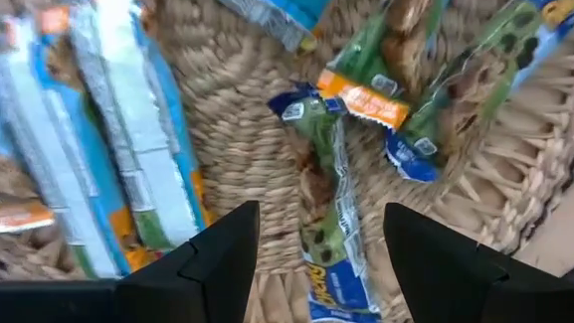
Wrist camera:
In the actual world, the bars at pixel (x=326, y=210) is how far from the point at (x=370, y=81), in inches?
2.4 inches
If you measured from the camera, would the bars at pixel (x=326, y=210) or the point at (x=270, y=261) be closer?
the bars at pixel (x=326, y=210)
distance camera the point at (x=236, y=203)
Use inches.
6.7 inches
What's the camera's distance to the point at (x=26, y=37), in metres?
0.130 metres
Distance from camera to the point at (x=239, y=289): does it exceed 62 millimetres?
yes
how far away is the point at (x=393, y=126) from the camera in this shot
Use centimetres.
15.2 centimetres
